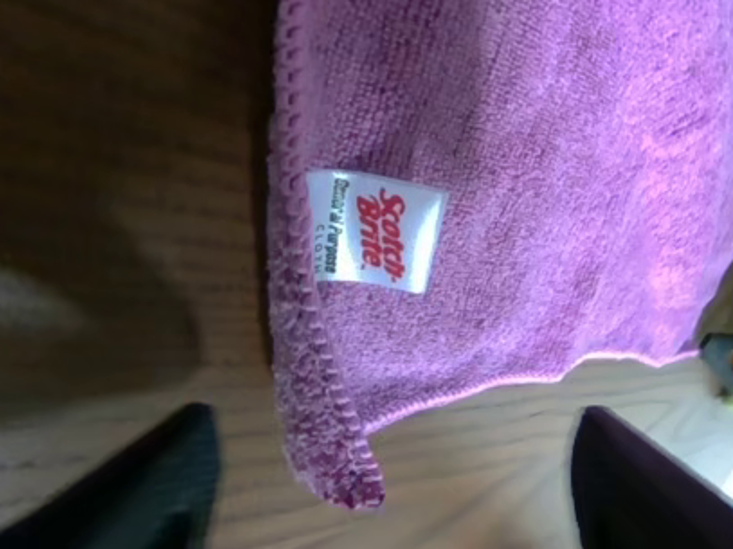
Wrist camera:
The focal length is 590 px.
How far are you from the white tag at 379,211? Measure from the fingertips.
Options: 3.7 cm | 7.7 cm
3.7 cm
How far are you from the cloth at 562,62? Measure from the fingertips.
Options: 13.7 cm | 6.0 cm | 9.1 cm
9.1 cm
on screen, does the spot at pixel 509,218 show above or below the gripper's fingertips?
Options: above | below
above
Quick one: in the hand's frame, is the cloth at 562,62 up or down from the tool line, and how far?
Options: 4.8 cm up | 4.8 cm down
4.8 cm up
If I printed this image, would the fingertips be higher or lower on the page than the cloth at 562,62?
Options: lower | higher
lower
